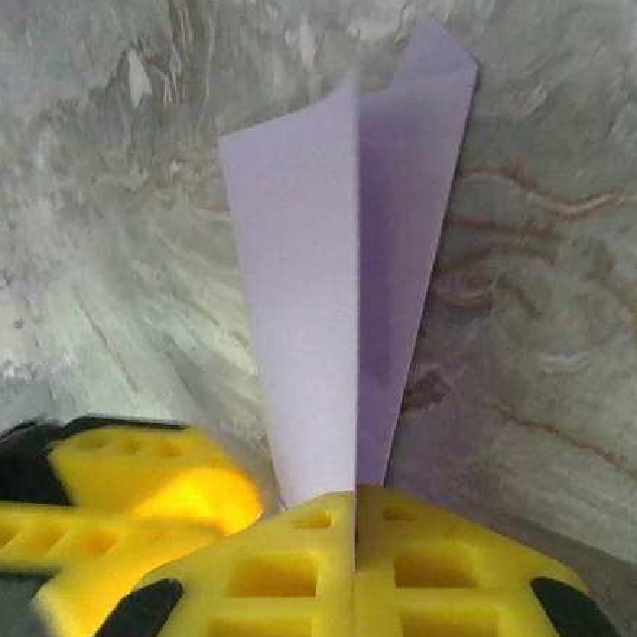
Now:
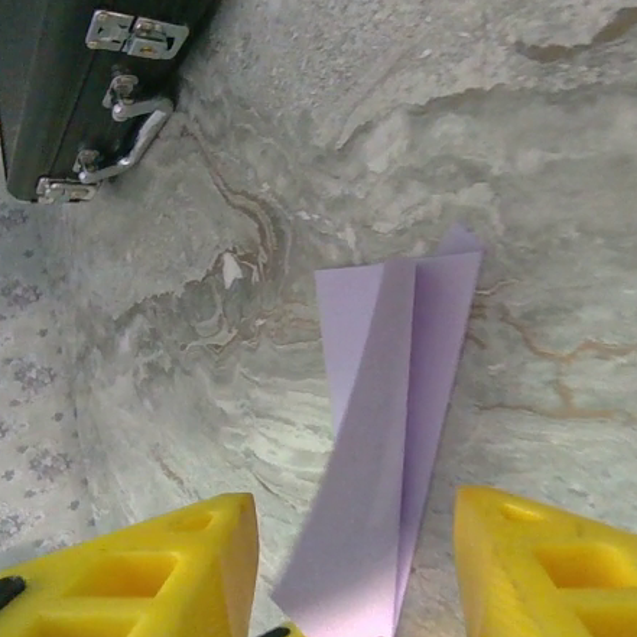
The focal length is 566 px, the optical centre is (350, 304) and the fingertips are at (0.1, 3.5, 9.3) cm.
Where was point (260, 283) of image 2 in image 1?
[174, 107]
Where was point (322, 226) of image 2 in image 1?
[262, 16]
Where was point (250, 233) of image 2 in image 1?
[159, 19]
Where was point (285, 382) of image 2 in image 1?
[206, 263]
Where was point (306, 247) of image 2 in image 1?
[236, 56]
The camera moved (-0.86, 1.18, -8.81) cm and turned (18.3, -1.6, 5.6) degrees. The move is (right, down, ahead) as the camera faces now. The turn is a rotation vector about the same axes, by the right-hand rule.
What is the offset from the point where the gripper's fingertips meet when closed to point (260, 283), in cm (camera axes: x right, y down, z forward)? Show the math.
Match in image 1: (174, 107)
Lens distortion: small
Corrected for the turn = (174, 107) rotated by (-18.3, 1.6, -5.6) degrees = (191, 312)
Parallax in x = 191 - 260 = -69 px
Pixels from centre = 191 - 350 = -159 px
Depth = (focal length * move right - pixels from centre * move ahead) / parallax = (566 * (-0.86) - (-159) * (-8.81)) / (-69) = (-486.76 - 1400.79) / (-69) = -1887.55 / (-69) = 27.4 cm
Right of the camera = (x - centre x) * depth / focal length = (260 - 350) * 27.4 / 566 = -4.4 cm
Down from the camera = (y - centre y) * depth / focal length = (283 - 304) * 27.4 / 566 = -1.0 cm
Offset = (right, down, depth) - fingertips = (-4.4, -1.0, 27.4) - (0.1, 3.5, 9.3) = (-4.5, -4.5, 18.1) cm
Between the fingers? no
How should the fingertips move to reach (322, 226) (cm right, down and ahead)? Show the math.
Match in image 1: (262, 16)
Lens distortion: small
Corrected for the turn = (262, 16) rotated by (-18.3, 1.6, -5.6) degrees = (269, 226)
Parallax in x = 269 - 322 = -53 px
Pixels from centre = 269 - 350 = -81 px
Depth = (focal length * move right - pixels from centre * move ahead) / parallax = (566 * (-0.86) - (-81) * (-8.81)) / (-53) = (-486.76 - 713.61) / (-53) = -1200.37 / (-53) = 22.6 cm
Right of the camera = (x - centre x) * depth / focal length = (322 - 350) * 22.6 / 566 = -1.1 cm
Down from the camera = (y - centre y) * depth / focal length = (226 - 304) * 22.6 / 566 = -3.1 cm
Offset = (right, down, depth) - fingertips = (-1.1, -3.1, 22.6) - (0.1, 3.5, 9.3) = (-1.2, -6.6, 13.3) cm
Between the fingers? no
